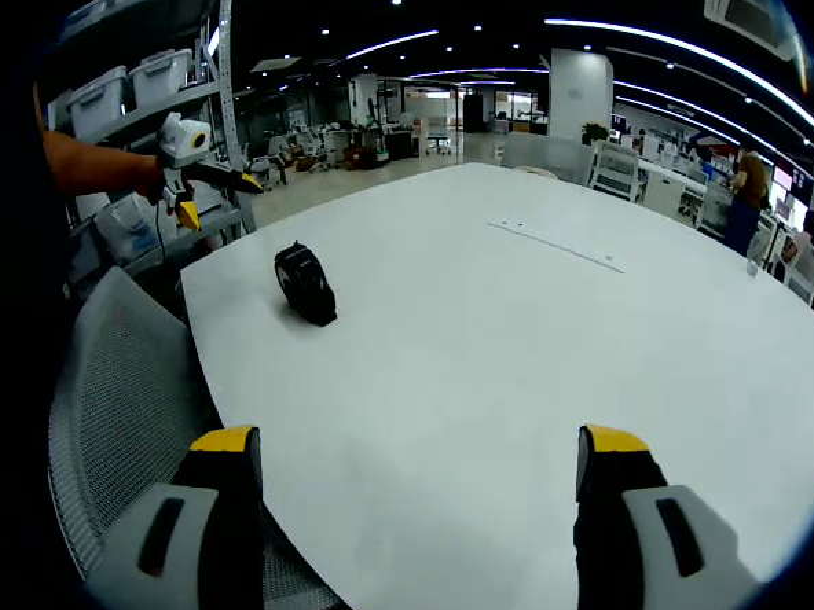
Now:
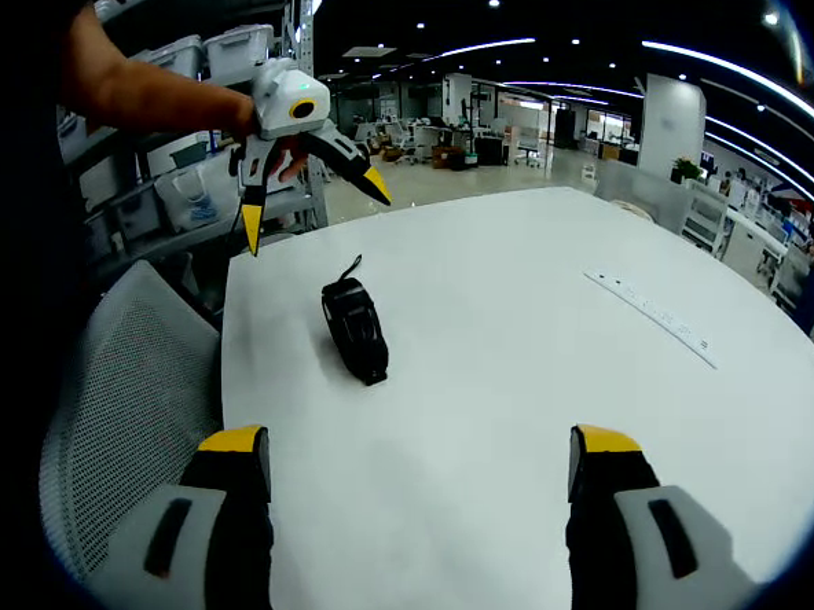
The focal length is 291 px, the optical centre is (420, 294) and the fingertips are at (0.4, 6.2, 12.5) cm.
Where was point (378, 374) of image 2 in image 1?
[329, 316]
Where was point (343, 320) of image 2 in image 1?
[295, 272]
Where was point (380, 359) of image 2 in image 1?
[329, 304]
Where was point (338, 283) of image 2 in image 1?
[288, 249]
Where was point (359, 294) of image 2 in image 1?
[306, 252]
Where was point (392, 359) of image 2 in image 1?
[338, 306]
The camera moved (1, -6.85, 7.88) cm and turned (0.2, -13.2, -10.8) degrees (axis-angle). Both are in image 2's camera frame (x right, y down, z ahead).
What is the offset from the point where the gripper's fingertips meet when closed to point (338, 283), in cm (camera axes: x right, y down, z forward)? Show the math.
Match in image 1: (288, 249)
Lens distortion: too large to triangulate
Depth ≈ 29.7 cm
Right of the camera ≈ -8.6 cm
Down from the camera ≈ -1.1 cm
Offset = (right, down, depth) − fingertips = (-8.6, -1.1, 29.7) − (0.4, 6.2, 12.5) = (-9.0, -7.3, 17.2) cm
Between the fingers? no
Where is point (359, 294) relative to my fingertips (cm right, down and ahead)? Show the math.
Match in image 1: (306, 252)
Lens distortion: too large to triangulate
Depth ≈ 27.8 cm
Right of the camera ≈ -6.0 cm
Down from the camera ≈ 0.1 cm
Offset = (right, down, depth) − fingertips = (-6.0, 0.1, 27.8) − (0.4, 6.2, 12.5) = (-6.4, -6.1, 15.3) cm
Between the fingers? no
